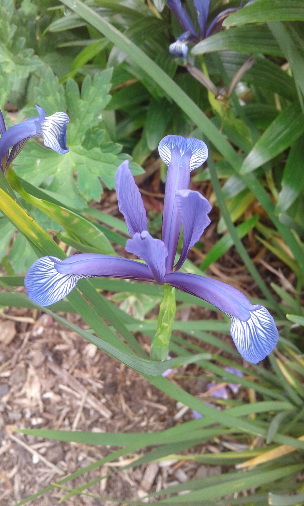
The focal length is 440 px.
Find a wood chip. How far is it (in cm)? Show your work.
Position in the image: (80, 389)
Edges: (48, 362), (110, 416)
Size in pixels = √((110 - 48)² + (416 - 362)²) = 82 px
Actual size ≈ 5.0 cm
Distance from the camera = focal length · actual size / size in pixels = 440 · 5.0 / 82 = 26.8 cm
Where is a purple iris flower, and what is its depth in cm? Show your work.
Position in the image: (160, 252)
Edges: (39, 258), (274, 323)
Size in pixels = √((274 - 39)² + (323 - 258)²) = 244 px
Actual size ≈ 7.3 cm
Distance from the camera = focal length · actual size / size in pixels = 440 · 7.3 / 244 = 13.2 cm
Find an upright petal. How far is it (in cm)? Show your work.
Position in the image: (177, 181)
Edges: (167, 271), (184, 137)
Size in pixels = √((184 - 167)² + (271 - 137)²) = 135 px
Actual size ≈ 4.5 cm
Distance from the camera = focal length · actual size / size in pixels = 440 · 4.5 / 135 = 14.7 cm
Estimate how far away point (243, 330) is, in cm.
13.1
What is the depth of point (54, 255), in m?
0.136
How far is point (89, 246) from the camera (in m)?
0.165
